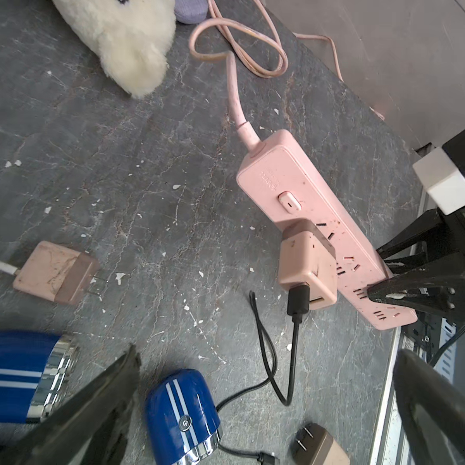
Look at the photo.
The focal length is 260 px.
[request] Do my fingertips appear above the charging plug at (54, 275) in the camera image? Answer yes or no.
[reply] No.
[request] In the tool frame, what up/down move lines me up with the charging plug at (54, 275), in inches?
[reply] The gripper's vertical error to the charging plug at (54, 275), expressed in its own frame, is 1.8 inches down.
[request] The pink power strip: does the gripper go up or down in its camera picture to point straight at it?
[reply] Seen from the hand camera, aiming at the pink power strip calls for a shift up.
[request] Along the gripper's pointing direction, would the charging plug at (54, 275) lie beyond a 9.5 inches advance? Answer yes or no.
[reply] No
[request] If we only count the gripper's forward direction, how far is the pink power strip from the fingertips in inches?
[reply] Projected onto the approach axis, the distance from the fingertips to the pink power strip comes to 4.0 inches.
